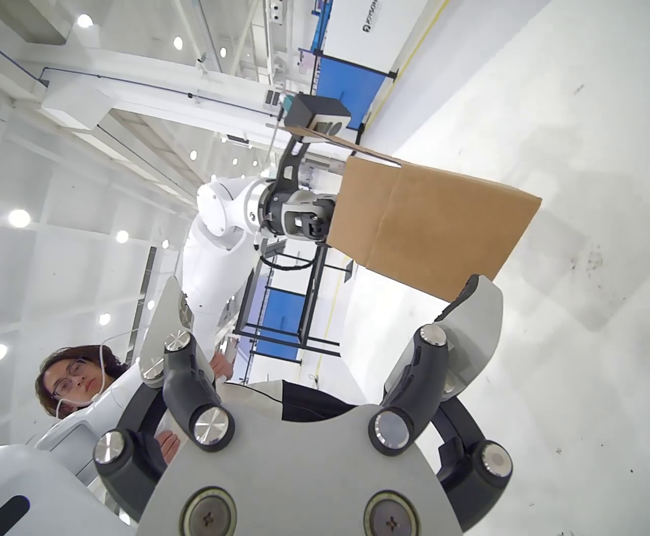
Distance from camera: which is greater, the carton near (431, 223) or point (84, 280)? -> My answer is point (84, 280).
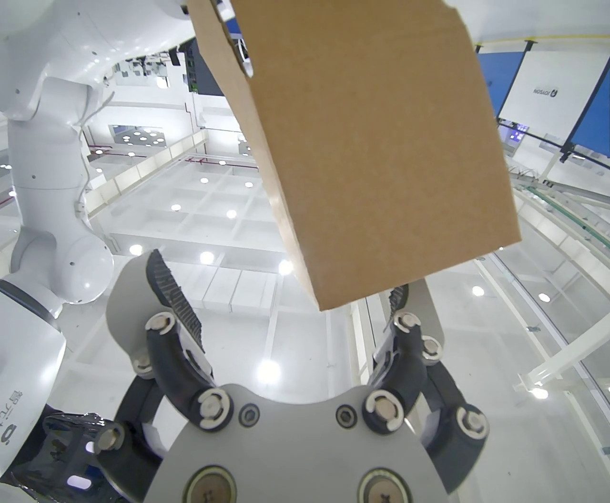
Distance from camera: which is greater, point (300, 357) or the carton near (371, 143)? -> My answer is point (300, 357).
